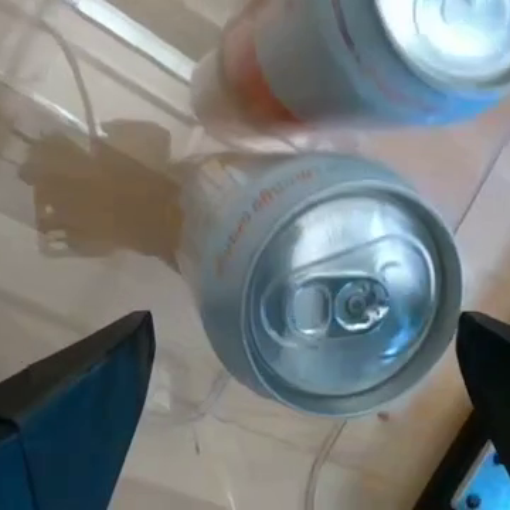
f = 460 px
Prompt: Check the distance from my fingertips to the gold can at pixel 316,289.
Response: 1.1 cm

